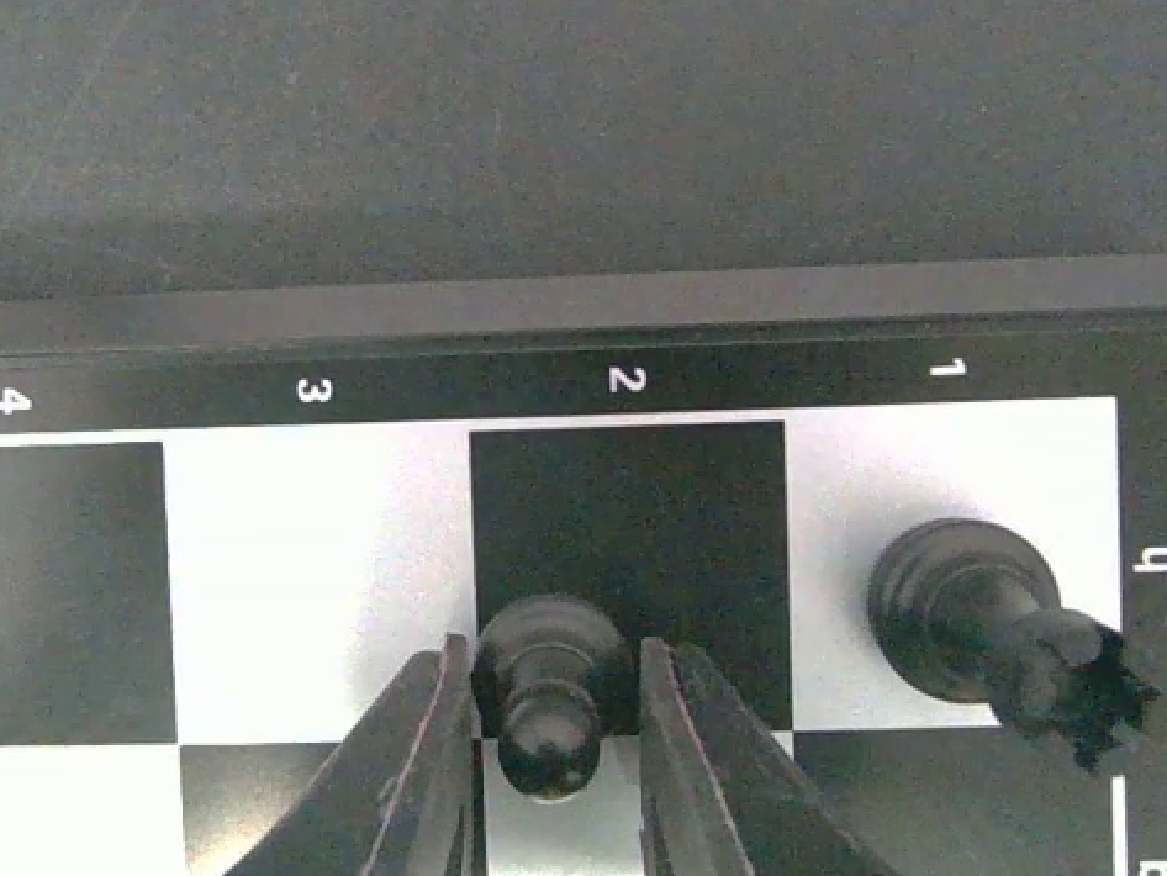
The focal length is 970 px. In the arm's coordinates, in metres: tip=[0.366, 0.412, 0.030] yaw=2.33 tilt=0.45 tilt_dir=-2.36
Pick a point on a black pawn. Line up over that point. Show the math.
Black pawn: pixel (551, 674)
Spot straight below the gripper: (555, 699)
Error right in the image ~ 0.000 m
Error up in the image ~ 0.006 m
Image right, in the arm's axes = (cos(yaw), sin(yaw)) = (cos(2.33), sin(2.33)) = (-0.688, 0.725)
Image up, in the arm's axes = (-sin(yaw), cos(yaw)) = (-0.725, -0.688)
Move = error right * image right + error up * image up = 0.000 * (-0.688, 0.725) + 0.006 * (-0.725, -0.688) = (-0.004, -0.004) m
New position = tip + move = (0.366, 0.412) + (-0.004, -0.004) = (0.362, 0.408) m
Length of the move = sqrt((-0.004)**2 + (-0.004)**2) = 0.006 m
Lined up already (within 0.02 m)? 0.006 < 0.02, so yes
